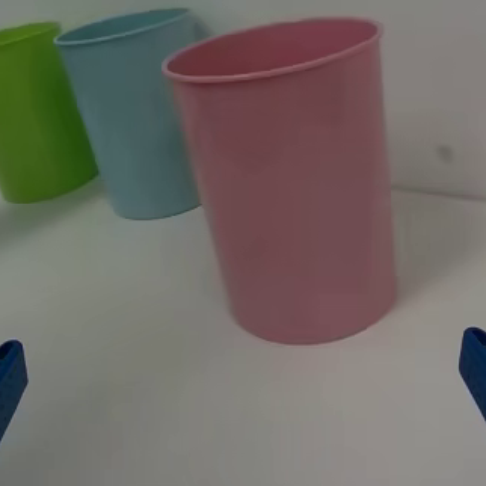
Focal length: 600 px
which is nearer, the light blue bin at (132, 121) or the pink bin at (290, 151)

the pink bin

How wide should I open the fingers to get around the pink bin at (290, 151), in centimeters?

13.5 cm

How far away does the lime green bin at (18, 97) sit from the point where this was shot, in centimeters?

72.1 cm

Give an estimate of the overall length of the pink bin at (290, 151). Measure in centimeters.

25.8 cm

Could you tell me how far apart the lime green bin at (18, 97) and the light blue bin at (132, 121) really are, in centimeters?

20.0 cm

